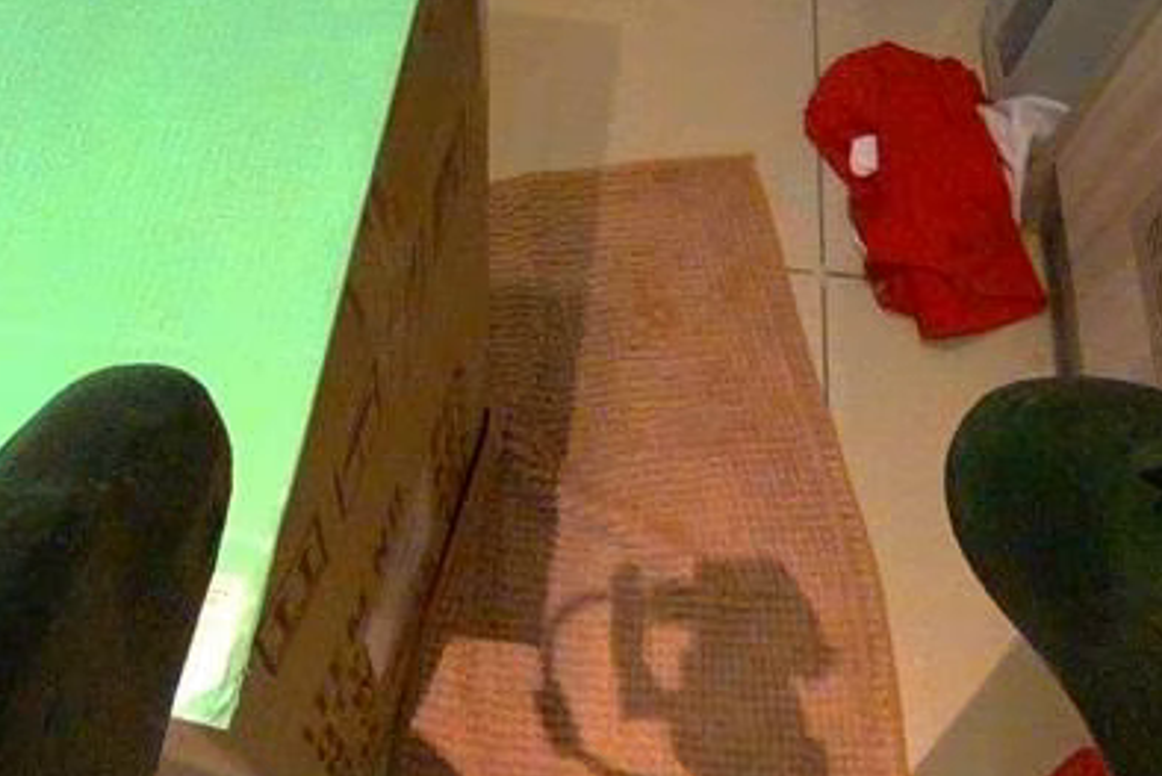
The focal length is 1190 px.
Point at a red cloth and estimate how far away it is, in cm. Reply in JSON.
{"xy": [948, 264], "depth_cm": 89.3}
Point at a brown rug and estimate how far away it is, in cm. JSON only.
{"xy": [653, 626], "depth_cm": 81.5}
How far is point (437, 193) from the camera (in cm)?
46.6
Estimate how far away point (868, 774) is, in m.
0.769
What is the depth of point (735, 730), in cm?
78.6
